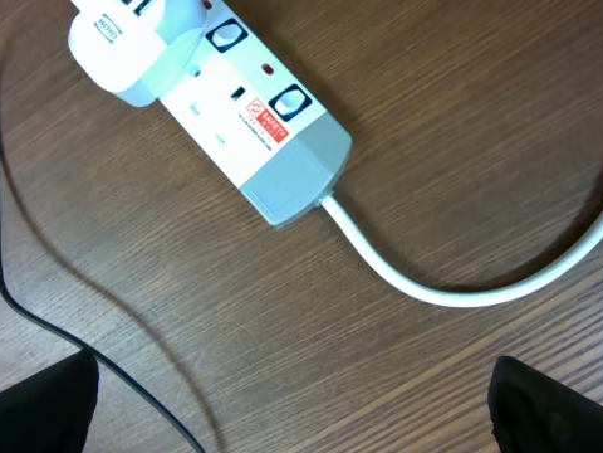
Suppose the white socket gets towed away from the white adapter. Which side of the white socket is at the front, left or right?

Right.

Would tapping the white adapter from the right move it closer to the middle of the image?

No.

